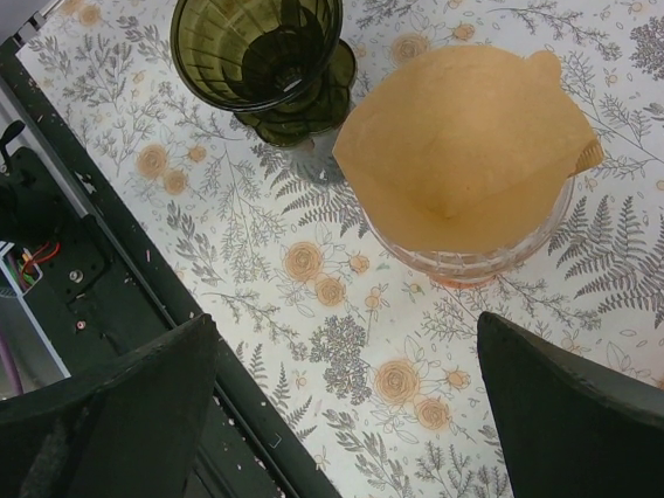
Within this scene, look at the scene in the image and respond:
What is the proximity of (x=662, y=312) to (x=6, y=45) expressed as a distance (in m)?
0.827

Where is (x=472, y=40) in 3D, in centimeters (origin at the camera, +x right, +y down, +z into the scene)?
(13.9, -20.5, 45.0)

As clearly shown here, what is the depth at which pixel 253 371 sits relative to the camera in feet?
1.488

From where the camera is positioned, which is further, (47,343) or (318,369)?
(47,343)

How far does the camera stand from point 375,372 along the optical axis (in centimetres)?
42.3

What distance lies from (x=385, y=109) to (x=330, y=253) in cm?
24.1

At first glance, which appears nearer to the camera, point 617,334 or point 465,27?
point 617,334

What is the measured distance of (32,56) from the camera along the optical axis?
0.597 meters

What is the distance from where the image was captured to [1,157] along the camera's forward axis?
0.572m

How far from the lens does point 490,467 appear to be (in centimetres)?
38.4

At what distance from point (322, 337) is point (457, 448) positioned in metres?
0.158

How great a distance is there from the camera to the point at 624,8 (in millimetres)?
418

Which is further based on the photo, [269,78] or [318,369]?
[318,369]

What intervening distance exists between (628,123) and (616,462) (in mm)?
425

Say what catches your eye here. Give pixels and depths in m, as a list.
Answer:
- dripper (475,253): 0.192 m
- filter (457,144): 0.256 m

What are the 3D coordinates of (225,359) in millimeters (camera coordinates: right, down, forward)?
(-108, 113, 466)

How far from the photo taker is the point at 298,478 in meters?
0.430

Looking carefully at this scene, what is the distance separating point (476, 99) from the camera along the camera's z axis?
23.2cm
